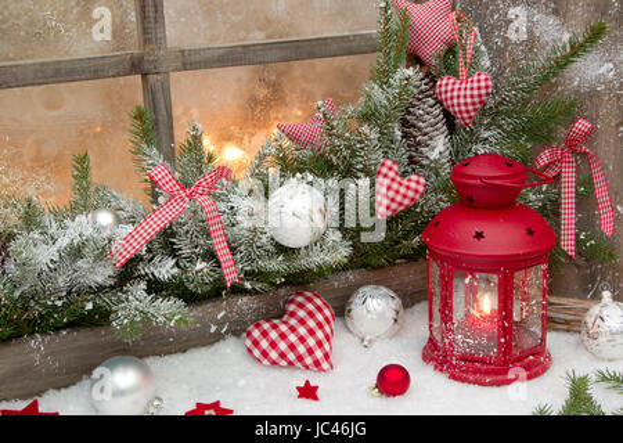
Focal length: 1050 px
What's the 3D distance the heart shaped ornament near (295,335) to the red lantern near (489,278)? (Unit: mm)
Around 195 millimeters.
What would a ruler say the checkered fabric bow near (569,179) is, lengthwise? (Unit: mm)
Around 126 millimeters.
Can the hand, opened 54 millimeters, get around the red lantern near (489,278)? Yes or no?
No.
